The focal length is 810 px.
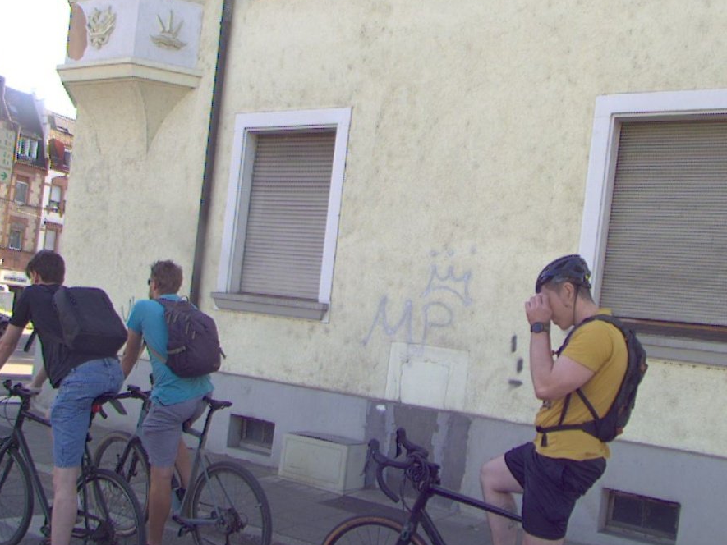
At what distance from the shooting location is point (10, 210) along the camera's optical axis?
65.1m

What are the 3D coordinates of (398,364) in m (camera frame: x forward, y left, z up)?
(7.66, -0.33, -0.85)

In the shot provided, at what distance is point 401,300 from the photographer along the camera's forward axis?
7.73 metres

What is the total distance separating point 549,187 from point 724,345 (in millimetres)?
1902

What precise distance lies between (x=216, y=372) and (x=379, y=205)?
3.37m

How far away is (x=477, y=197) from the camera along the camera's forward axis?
7.43 metres

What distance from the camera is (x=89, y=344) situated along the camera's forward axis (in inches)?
167

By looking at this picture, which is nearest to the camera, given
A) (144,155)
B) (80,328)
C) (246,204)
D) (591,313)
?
(591,313)

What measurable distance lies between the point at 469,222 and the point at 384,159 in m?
1.14

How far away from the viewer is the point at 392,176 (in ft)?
26.0

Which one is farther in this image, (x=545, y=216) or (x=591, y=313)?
(x=545, y=216)

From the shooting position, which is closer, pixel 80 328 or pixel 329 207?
pixel 80 328

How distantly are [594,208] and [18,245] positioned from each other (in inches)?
2626

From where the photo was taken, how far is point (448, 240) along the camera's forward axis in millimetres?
7542

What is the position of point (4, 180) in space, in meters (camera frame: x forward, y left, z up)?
(11.29, 4.89, 1.20)

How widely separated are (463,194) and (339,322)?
1.73 m

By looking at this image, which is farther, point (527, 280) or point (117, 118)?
point (117, 118)

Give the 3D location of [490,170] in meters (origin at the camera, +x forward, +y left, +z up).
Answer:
(7.40, -1.15, 0.88)

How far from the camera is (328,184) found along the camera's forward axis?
8.55 m

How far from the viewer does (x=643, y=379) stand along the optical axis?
135 inches

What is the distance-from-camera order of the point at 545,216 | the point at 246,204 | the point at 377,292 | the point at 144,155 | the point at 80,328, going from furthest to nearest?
the point at 144,155, the point at 246,204, the point at 377,292, the point at 545,216, the point at 80,328

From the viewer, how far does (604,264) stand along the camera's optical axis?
688cm

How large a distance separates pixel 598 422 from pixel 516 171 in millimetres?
4117
